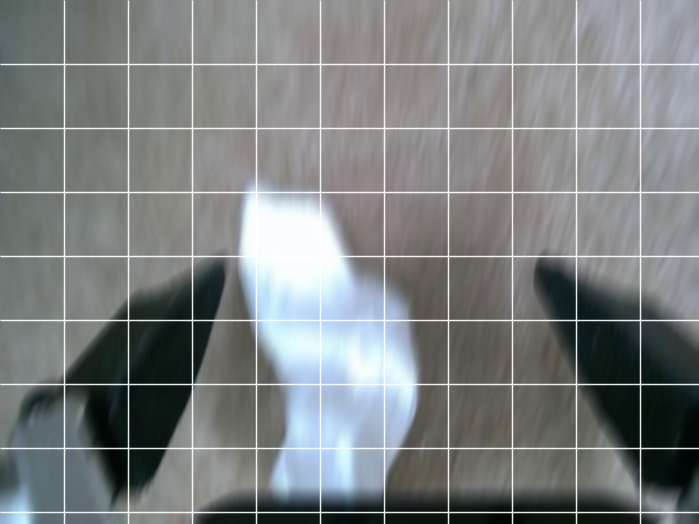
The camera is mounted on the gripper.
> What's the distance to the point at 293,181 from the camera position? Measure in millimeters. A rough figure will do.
178
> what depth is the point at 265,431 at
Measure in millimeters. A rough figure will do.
176
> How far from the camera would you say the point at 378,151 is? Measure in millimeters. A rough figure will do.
177
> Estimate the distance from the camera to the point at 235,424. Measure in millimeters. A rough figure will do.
175
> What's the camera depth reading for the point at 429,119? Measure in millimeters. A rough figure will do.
175
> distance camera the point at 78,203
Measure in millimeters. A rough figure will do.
177
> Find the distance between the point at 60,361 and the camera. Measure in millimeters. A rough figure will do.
170
